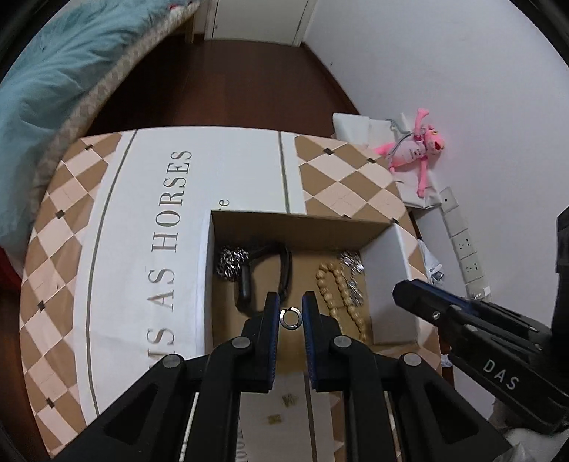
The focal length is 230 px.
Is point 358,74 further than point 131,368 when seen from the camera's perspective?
Yes

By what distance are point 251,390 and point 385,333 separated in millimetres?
188

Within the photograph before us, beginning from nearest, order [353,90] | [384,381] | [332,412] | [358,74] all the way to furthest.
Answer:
[384,381], [332,412], [358,74], [353,90]

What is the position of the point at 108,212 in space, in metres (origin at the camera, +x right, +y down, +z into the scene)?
(-0.209, -0.024, 0.210)

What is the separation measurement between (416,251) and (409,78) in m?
0.91

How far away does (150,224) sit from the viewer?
0.719ft

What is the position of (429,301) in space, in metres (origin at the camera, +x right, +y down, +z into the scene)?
(0.091, 0.043, 0.116)

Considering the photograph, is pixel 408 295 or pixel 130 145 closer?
pixel 408 295

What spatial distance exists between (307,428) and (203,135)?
386 millimetres

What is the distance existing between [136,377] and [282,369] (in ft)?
0.48

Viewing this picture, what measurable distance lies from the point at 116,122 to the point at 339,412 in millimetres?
1326

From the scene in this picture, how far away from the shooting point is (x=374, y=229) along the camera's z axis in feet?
0.71

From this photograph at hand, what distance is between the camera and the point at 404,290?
0.14 m

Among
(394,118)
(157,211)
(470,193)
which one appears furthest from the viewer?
(394,118)

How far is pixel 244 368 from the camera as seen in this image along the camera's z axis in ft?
0.23

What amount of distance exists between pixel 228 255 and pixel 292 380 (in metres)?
0.14

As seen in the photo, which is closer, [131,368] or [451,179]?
[131,368]

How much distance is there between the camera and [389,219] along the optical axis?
0.31 meters

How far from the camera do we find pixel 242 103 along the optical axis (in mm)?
1051

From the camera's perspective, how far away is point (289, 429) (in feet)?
0.52

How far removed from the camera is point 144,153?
0.843ft

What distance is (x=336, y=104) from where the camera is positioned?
1280 millimetres

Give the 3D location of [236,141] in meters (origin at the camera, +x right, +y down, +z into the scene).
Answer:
(-0.069, -0.127, 0.301)
